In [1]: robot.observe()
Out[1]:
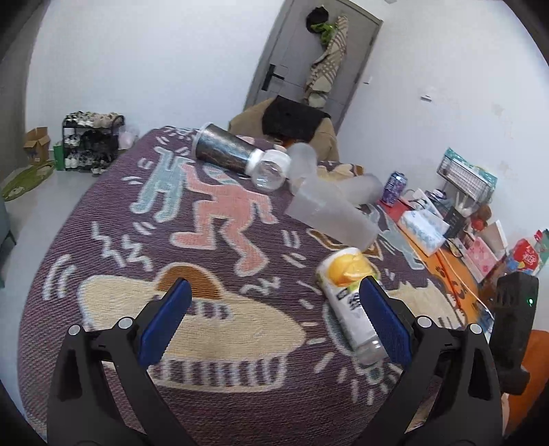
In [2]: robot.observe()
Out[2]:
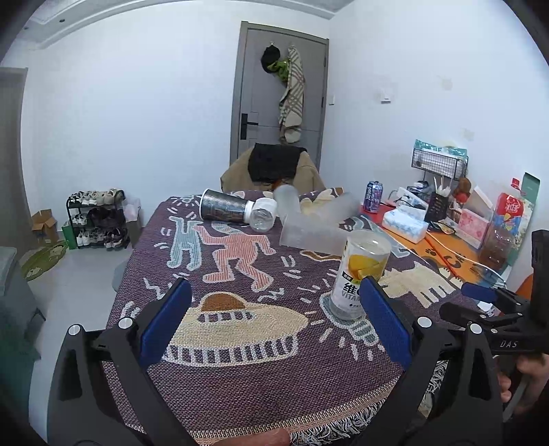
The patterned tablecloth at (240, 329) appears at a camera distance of 26.1 centimeters.
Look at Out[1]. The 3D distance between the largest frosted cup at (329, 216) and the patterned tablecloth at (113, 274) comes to 31.2 centimeters.
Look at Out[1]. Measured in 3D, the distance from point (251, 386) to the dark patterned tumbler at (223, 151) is 39.3 centimeters.
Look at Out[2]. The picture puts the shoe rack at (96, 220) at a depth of 142.4 centimeters.
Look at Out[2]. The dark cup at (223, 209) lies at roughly 54.0 centimeters from the camera.
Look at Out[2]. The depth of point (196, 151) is 169.6 centimeters.
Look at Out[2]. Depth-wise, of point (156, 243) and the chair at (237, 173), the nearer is point (156, 243).
